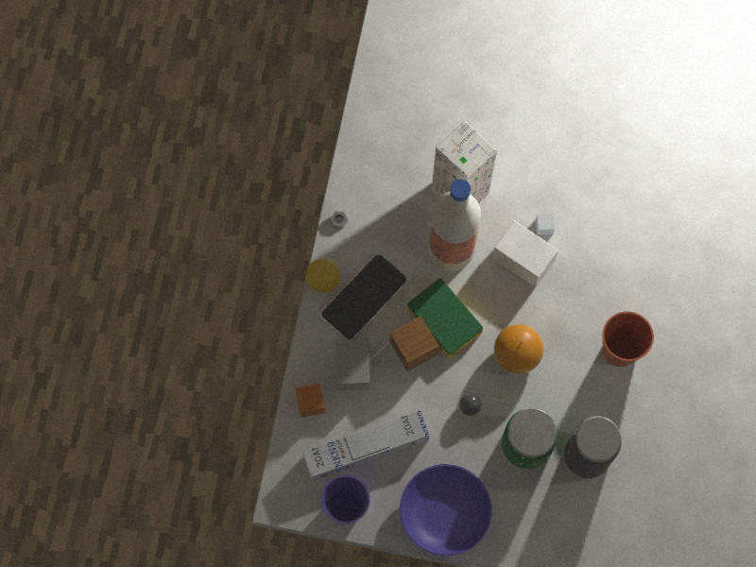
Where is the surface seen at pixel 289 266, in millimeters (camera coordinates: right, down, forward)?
(-182, -34, 3488)

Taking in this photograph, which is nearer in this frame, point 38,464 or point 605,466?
point 605,466

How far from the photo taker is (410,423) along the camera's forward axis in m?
2.712

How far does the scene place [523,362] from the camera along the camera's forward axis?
2.714 metres

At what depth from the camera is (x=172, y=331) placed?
3448 mm

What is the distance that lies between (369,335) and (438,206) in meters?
0.279

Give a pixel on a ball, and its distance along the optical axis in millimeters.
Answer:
(470, 404), 2723 millimeters

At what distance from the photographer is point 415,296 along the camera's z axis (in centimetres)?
281.2

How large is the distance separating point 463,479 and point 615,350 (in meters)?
0.333

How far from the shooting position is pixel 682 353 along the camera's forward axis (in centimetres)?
278.5

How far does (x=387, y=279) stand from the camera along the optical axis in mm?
2811

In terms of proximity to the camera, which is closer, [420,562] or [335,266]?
[335,266]

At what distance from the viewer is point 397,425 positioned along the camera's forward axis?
8.896 ft

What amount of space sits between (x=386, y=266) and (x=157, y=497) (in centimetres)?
83.1

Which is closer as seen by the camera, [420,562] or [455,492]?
[455,492]

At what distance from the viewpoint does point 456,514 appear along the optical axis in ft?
8.873

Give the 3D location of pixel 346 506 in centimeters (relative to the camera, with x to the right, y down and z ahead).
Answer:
(-5.1, 35.5, 270.8)

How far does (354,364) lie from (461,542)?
0.331m
